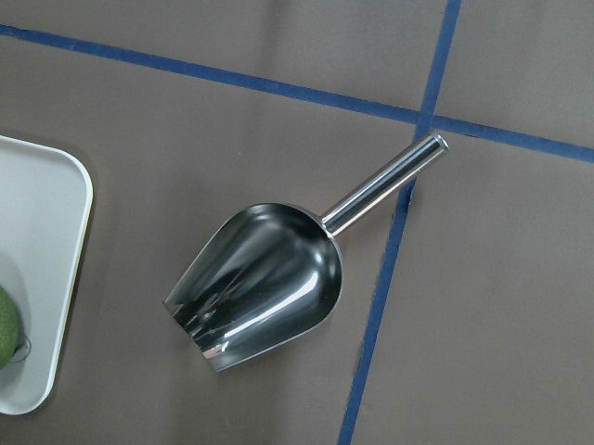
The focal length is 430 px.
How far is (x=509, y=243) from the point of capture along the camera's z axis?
324 mm

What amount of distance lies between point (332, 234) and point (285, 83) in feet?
0.418

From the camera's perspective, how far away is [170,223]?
348 millimetres

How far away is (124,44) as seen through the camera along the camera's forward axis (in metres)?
0.345

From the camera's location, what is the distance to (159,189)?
348 millimetres

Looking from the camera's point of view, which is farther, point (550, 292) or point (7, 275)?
point (7, 275)

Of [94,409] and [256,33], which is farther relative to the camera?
[94,409]

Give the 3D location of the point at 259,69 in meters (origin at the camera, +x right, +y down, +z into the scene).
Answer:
(-0.030, -0.119, 0.335)

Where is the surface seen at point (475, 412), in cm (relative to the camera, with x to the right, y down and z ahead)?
(13.7, 14.8, 33.2)

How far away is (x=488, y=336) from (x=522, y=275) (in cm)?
5.3

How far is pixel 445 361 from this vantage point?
33.2 cm

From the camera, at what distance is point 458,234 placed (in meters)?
0.327

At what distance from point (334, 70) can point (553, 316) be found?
25.0cm

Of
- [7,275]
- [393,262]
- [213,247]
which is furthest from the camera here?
[7,275]

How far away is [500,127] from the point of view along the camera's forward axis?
32.0 centimetres

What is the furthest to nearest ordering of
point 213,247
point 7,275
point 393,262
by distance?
point 7,275, point 393,262, point 213,247

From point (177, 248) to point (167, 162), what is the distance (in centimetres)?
7.0

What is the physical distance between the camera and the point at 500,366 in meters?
0.328

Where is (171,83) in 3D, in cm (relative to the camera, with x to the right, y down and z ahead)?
(-10.1, -11.0, 34.3)

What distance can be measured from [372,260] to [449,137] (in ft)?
0.360

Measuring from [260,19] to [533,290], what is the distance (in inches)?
11.59

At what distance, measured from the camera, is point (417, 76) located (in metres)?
0.324
